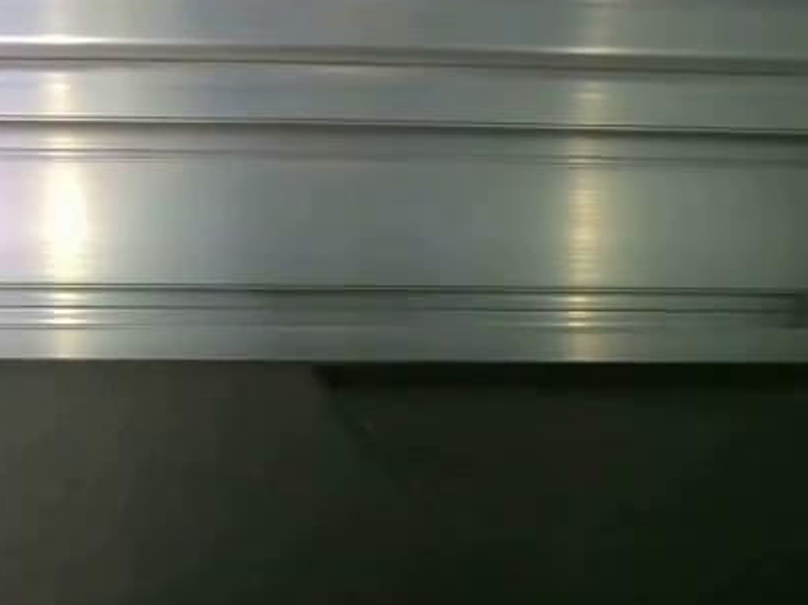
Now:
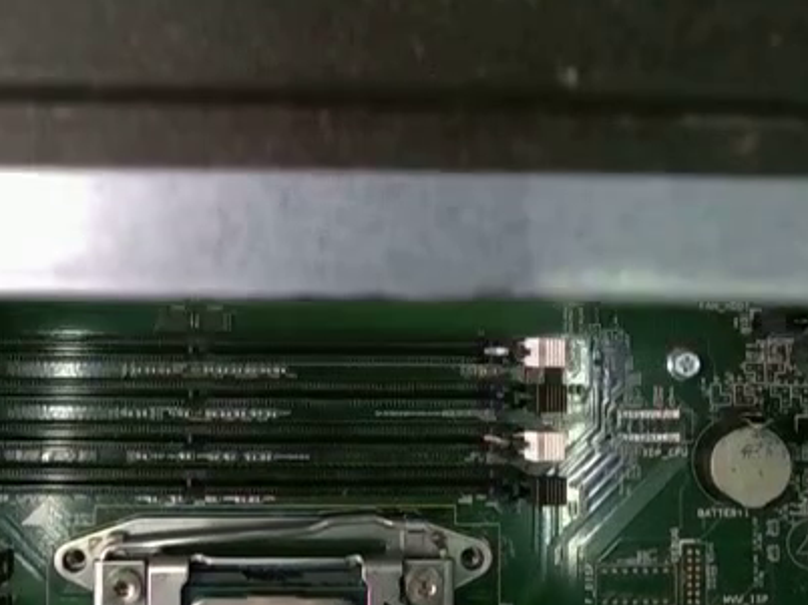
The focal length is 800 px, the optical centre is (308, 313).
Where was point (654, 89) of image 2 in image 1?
moved
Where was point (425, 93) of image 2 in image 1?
moved
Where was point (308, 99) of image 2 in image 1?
moved
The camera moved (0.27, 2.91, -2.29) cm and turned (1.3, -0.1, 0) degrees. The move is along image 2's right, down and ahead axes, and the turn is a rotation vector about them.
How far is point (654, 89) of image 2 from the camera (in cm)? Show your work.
In image 1: it moved, so can't triangulate
Depth ≈ 4.1 cm
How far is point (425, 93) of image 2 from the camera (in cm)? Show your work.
In image 1: it moved, so can't triangulate
Depth ≈ 4.1 cm
